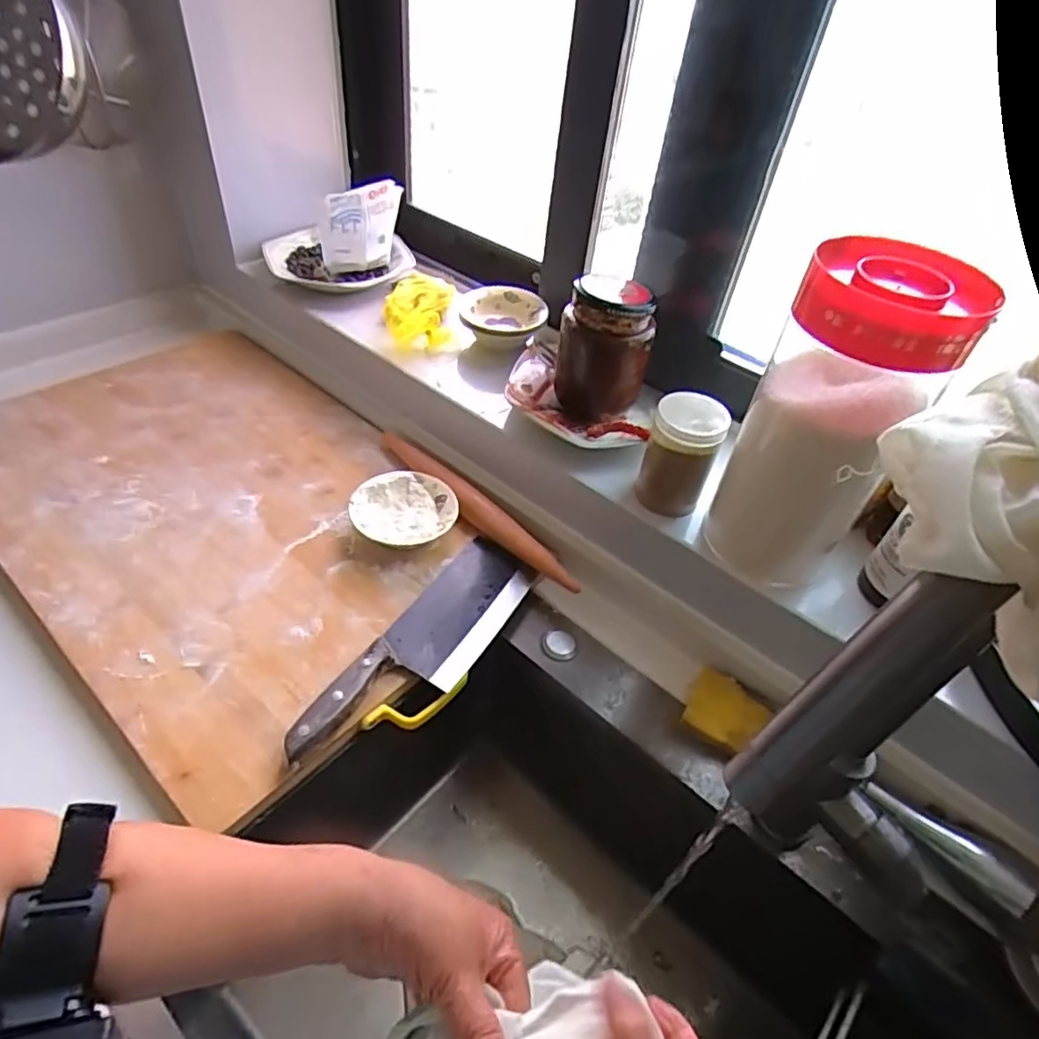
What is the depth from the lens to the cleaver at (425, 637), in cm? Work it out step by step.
Edge pixels: (501, 550), (290, 764)
Actual size parallel to the image plane: about 27.3 cm
Size in pixels = sqrt((501 - 290)^2 + (764 - 550)^2) = 301 px
Focal length: about 620 px
Distance from the camera = focal length * actual size / size in pixels = 620 * 27.3 / 301 = 56.2 cm
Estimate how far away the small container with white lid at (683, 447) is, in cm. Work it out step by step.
Edge pixels: (702, 394), (654, 513)
Actual size parallel to the image plane: about 12.0 cm
Size in pixels = sqrt((702 - 654)^2 + (513 - 394)^2) = 128 px
Distance from the camera = focal length * actual size / size in pixels = 620 * 12.0 / 128 = 58.1 cm
